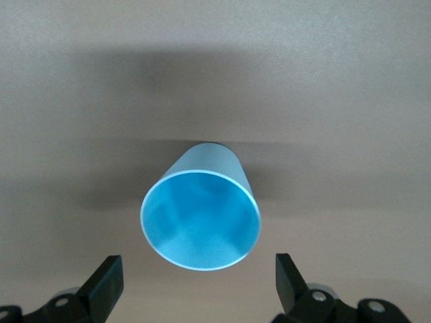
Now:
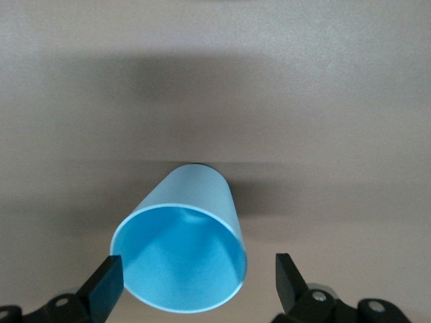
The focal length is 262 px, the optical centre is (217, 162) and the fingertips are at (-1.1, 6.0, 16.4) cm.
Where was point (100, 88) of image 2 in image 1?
[117, 78]
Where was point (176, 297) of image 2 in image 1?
[194, 258]
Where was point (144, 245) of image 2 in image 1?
[170, 211]
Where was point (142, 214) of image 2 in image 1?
[170, 180]
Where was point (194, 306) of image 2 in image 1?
[209, 265]
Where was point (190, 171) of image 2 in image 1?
[206, 149]
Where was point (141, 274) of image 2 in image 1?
[163, 237]
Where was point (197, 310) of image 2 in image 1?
[211, 268]
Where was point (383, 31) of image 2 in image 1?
[385, 22]
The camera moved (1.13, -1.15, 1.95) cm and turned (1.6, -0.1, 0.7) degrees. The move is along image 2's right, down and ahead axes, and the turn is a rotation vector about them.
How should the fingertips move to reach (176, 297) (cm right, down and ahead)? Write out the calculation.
In image 1: (194, 258)
Lens distortion: small
Corrected for the turn = (194, 258) rotated by (-1.6, 0.1, -0.7) degrees = (195, 267)
Disparity in y = 267 - 297 = -30 px
Pixels from centre = 267 - 162 = 105 px
Depth = (focal length * move down - pixels from centre * move ahead) / disparity = (262 * (-1.15) - 105 * 1.95) / (-30) = (-301.3 - 204.75) / (-30) = -506.05 / (-30) = 16.9 cm
Right of the camera = (x - centre x) * depth / focal length = (176 - 217) * 16.9 / 262 = -2.6 cm
Down from the camera = (y - centre y) * depth / focal length = (297 - 162) * 16.9 / 262 = 8.7 cm
From the fingertips = (right, down, depth) - fingertips = (-2.6, 8.7, 16.9) - (-1.1, 6.0, 16.4) = (-1.5, 2.7, 0.5) cm
If I closed now, would that point be between the fingertips? no
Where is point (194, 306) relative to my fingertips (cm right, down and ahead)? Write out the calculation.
In image 1: (209, 265)
Lens distortion: small
Corrected for the turn = (209, 265) rotated by (-1.6, 0.1, -0.7) degrees = (211, 274)
Disparity in y = 274 - 306 = -32 px
Pixels from centre = 274 - 162 = 112 px
Depth = (focal length * move down - pixels from centre * move ahead) / disparity = (262 * (-1.15) - 112 * 1.95) / (-32) = (-301.3 - 218.4) / (-32) = -519.7 / (-32) = 16.2 cm
Right of the camera = (x - centre x) * depth / focal length = (194 - 217) * 16.2 / 262 = -1.4 cm
Down from the camera = (y - centre y) * depth / focal length = (306 - 162) * 16.2 / 262 = 8.9 cm
From the fingertips = (right, down, depth) - fingertips = (-1.4, 8.9, 16.2) - (-1.1, 6.0, 16.4) = (-0.3, 2.9, -0.2) cm
If I closed now, would that point be between the fingertips? no
